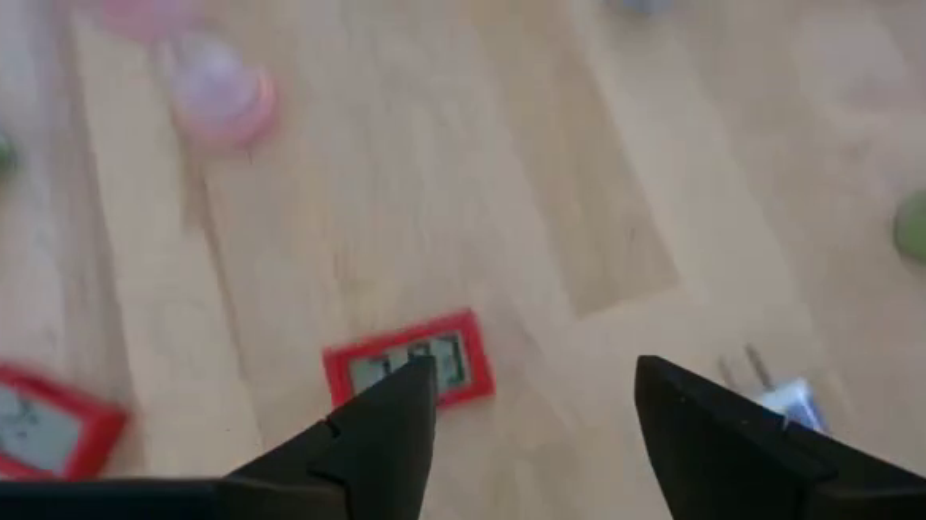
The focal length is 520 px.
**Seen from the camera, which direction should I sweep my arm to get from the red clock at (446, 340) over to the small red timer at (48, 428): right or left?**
left

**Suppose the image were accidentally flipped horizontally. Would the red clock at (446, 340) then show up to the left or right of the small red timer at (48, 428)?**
left

